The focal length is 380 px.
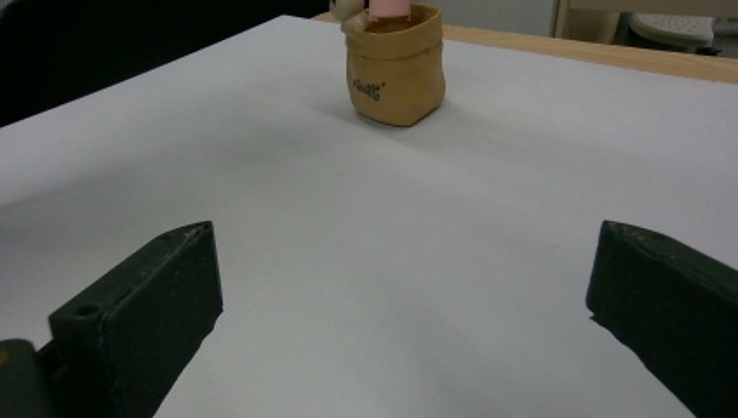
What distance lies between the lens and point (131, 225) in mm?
278

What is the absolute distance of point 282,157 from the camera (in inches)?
12.30

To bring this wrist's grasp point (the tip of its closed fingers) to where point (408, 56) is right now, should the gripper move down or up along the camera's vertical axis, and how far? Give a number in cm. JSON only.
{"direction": "up", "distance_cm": 11.7}

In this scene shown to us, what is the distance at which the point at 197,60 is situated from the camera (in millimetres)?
557

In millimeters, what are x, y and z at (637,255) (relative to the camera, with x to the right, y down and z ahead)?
(55, 9, 76)

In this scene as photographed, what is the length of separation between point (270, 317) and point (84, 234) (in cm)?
18.5

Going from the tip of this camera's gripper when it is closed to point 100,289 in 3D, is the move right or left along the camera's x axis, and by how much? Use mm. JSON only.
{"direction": "left", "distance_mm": 53}

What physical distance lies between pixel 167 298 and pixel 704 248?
9.07 inches

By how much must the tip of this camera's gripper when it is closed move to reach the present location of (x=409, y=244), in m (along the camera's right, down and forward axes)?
(0.015, 0.014, 0.105)

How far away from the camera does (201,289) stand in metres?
0.082

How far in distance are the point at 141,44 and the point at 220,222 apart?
24.21 inches

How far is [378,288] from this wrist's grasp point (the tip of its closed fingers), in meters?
0.093

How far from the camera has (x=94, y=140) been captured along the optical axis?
402 millimetres

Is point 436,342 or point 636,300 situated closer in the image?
point 636,300

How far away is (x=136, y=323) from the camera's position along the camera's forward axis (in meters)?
0.063

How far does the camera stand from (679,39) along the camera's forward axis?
144.3cm

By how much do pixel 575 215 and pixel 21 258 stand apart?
1.215ft

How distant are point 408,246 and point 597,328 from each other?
0.324 ft

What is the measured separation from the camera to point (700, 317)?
0.214 feet

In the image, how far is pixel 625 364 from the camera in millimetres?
150

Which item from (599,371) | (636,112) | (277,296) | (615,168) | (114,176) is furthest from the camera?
(114,176)

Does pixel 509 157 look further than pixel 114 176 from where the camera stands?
No

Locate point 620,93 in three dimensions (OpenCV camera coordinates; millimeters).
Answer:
(201, -92, 299)

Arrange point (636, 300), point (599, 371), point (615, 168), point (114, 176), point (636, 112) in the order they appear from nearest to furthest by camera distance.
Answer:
point (636, 300)
point (599, 371)
point (615, 168)
point (636, 112)
point (114, 176)

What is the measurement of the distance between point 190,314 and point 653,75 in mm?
384

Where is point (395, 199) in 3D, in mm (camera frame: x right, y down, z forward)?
(18, -6, 249)
